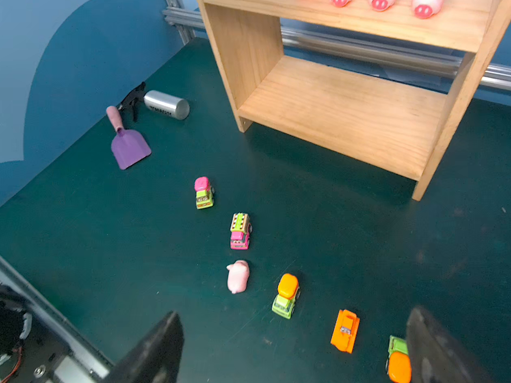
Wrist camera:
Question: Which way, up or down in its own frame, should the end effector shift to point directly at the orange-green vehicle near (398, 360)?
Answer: The gripper should go down.

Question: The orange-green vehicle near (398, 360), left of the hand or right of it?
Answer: I'm going with right.

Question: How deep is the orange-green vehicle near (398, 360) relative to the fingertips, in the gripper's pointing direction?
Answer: The orange-green vehicle near (398, 360): 13 cm.

